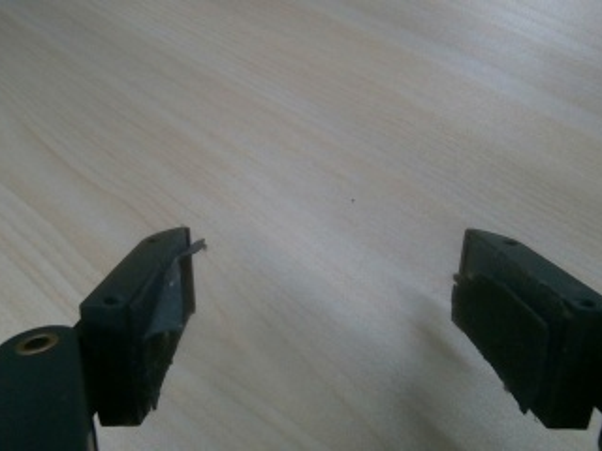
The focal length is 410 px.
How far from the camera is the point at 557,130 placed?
0.492 feet

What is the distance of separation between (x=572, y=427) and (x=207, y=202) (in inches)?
4.56

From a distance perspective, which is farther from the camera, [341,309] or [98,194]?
[98,194]

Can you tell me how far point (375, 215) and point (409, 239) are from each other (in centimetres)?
1.4

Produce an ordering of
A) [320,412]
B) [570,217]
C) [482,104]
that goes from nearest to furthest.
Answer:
[320,412]
[570,217]
[482,104]

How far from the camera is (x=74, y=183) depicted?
5.89 inches

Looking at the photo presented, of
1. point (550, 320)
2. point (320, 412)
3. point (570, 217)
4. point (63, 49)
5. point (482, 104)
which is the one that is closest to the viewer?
point (550, 320)

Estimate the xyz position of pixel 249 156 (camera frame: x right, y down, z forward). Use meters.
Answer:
(-0.019, -0.025, 0.151)

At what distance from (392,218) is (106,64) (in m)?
0.139

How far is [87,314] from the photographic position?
63mm

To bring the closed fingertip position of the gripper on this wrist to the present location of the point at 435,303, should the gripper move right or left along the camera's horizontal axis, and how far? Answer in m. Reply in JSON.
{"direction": "right", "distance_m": 0.036}

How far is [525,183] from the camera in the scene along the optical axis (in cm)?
14.1

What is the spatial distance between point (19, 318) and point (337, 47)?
156mm

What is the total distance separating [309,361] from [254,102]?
0.330 feet

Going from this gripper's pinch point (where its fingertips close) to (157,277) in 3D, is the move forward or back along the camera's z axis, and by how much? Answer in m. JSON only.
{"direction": "back", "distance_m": 0.039}

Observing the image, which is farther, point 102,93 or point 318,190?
point 102,93

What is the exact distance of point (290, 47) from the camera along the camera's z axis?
0.174 m

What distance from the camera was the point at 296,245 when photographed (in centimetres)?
13.5

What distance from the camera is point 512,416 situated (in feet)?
0.367

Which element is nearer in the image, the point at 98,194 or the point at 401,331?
the point at 401,331

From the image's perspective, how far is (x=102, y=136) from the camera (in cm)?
15.8

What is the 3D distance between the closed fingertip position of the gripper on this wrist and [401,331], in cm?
3.7

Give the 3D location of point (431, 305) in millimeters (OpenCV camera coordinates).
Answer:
(40, 24, 125)

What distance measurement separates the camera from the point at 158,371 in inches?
2.99

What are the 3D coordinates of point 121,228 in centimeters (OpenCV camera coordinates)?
(-6.3, 0.1, 14.1)

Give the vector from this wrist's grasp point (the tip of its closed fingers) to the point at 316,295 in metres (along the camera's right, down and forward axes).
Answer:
(0.000, 0.016, 0.015)

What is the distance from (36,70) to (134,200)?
0.088 meters
